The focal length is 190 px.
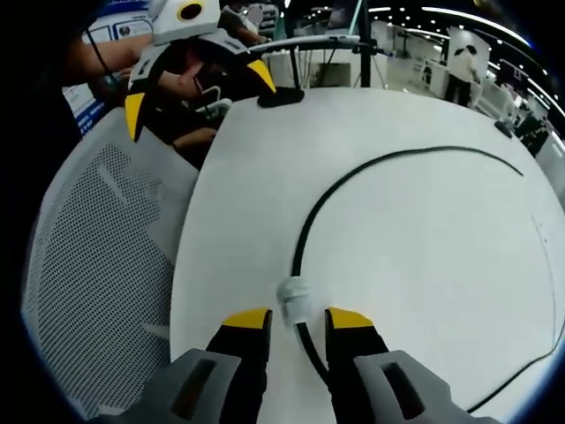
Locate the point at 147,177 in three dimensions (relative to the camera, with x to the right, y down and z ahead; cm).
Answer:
(-17.1, -5.0, 17.3)

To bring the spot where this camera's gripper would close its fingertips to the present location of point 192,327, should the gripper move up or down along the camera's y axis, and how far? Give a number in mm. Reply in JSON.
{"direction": "down", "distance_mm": 30}

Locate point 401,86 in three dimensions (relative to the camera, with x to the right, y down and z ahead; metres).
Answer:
(2.154, -2.592, 2.455)

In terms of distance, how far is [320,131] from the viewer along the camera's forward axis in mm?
255

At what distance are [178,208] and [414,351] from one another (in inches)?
11.19

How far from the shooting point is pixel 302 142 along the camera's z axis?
24.1 cm

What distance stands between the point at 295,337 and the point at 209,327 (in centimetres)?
7.0

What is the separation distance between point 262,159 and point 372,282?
0.619 ft

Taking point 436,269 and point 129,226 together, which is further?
point 129,226

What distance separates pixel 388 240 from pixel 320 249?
0.062m

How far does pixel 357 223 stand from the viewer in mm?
162

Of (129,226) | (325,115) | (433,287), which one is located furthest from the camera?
(325,115)

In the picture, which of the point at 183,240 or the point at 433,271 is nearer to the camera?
the point at 433,271

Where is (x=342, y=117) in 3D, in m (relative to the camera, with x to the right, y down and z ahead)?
(0.090, -0.175, 0.276)

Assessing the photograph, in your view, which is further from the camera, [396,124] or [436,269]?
[396,124]

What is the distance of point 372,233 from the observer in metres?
0.154

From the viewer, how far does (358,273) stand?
0.137 m

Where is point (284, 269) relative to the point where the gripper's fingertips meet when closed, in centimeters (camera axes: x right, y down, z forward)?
(-0.8, -2.1, 2.2)

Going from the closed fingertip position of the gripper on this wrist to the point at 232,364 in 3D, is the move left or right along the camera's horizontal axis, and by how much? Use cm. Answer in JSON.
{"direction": "left", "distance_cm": 2.6}

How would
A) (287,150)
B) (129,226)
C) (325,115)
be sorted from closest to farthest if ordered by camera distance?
1. (129,226)
2. (287,150)
3. (325,115)

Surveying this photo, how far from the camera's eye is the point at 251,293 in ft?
0.455

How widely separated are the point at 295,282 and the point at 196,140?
0.655 metres

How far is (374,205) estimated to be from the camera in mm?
170

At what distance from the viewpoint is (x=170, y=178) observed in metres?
0.203

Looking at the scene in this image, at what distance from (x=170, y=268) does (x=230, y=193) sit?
113 millimetres

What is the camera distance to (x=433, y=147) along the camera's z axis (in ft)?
0.697

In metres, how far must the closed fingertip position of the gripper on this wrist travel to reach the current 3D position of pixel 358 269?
0.057
